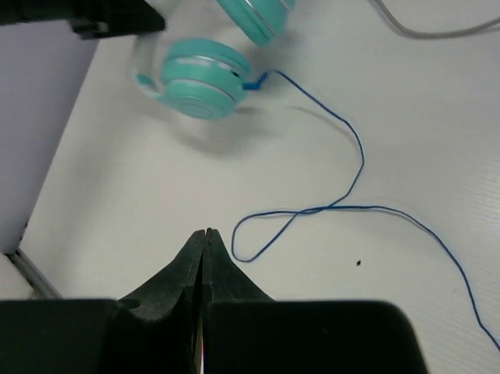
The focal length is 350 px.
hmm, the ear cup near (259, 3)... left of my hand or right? My answer: right.
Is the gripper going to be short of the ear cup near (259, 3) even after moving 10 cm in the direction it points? Yes.
